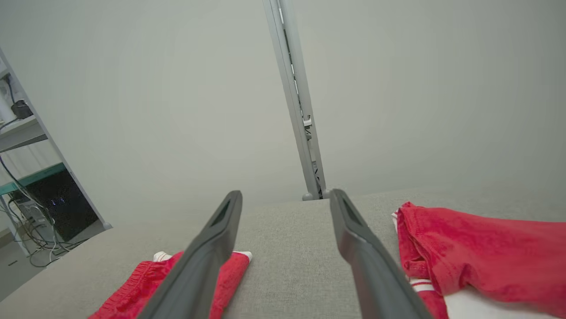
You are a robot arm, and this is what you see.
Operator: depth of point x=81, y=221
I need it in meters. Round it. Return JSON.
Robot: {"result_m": 1.44}
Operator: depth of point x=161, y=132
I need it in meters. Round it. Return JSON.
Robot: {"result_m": 0.77}
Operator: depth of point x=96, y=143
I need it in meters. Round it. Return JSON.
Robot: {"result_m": 0.84}
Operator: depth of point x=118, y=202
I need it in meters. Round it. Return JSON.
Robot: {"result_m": 0.95}
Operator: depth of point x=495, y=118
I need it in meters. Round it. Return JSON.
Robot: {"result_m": 0.57}
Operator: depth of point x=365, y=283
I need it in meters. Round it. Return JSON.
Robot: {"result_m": 0.07}
